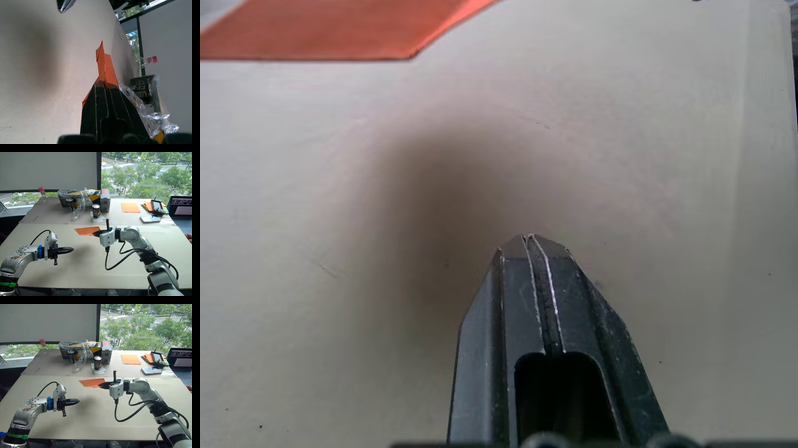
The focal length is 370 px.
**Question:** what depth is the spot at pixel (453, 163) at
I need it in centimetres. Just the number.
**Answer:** 15.7

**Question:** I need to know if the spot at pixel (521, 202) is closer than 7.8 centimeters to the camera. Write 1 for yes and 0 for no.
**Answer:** 0

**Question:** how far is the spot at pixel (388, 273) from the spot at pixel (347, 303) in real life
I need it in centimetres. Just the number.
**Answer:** 1.6

